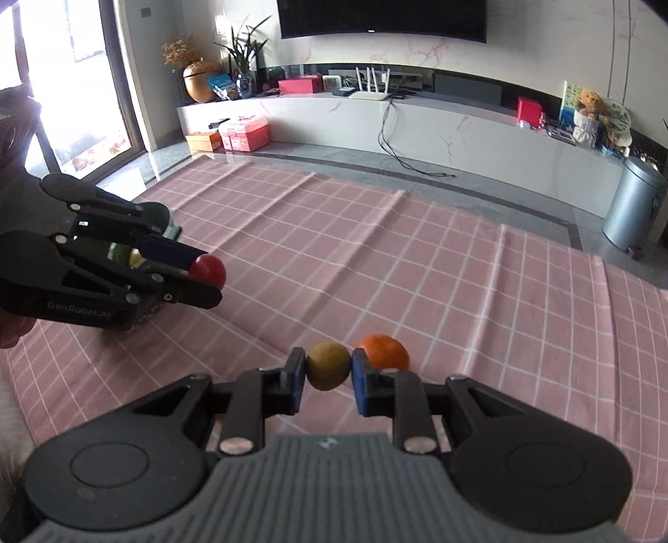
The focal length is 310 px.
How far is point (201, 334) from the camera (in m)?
0.314
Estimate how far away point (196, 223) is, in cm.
47.9
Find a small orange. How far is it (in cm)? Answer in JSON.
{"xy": [386, 351], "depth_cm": 24.3}
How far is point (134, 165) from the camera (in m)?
2.046
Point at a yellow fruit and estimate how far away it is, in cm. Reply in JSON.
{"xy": [328, 361], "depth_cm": 14.0}
